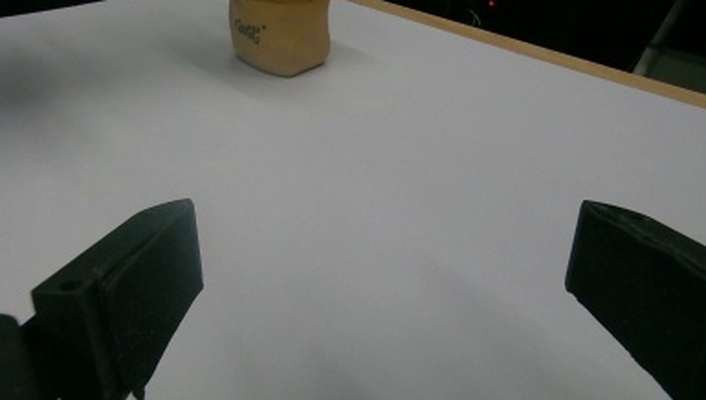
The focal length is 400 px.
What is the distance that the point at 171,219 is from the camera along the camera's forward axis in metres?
0.079

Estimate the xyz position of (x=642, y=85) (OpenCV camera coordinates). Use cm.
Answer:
(28.0, -11.1, 38.7)

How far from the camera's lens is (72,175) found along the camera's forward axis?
0.216 meters

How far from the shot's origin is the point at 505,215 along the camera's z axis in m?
0.210

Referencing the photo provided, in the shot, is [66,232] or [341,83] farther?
[341,83]

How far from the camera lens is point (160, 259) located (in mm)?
74

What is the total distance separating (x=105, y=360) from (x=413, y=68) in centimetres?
32.5

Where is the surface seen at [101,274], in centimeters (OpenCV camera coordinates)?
(-3.8, 1.1, 6.0)

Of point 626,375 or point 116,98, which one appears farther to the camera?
point 116,98

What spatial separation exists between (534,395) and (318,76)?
0.264 meters

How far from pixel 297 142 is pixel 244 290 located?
113mm

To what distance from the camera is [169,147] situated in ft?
0.787

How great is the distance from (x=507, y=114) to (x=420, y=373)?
0.211 metres

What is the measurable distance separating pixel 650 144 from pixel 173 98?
1.093ft

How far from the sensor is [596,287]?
0.087 meters

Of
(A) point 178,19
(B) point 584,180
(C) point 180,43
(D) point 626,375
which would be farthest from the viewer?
(A) point 178,19

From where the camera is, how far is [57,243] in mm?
181

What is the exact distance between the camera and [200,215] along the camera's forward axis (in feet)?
0.652

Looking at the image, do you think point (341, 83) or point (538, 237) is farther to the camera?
point (341, 83)

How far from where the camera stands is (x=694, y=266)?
66mm

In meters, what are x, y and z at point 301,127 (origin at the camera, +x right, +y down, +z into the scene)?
(-0.034, -0.048, 0.264)

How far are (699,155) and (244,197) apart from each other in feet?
0.955

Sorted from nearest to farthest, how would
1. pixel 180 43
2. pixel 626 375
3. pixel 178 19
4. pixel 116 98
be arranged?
pixel 626 375 → pixel 116 98 → pixel 180 43 → pixel 178 19
